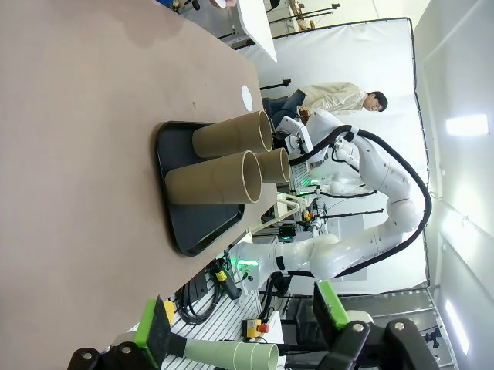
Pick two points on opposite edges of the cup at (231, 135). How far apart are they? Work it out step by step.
Actual size ≈ 16.4 cm
Endpoints: (192, 141), (271, 130)
Apparent size = √((271 - 192)² + (141 - 130)²) = 80 px
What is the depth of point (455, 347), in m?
2.42
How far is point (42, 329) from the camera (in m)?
0.22
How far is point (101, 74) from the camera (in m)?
0.34
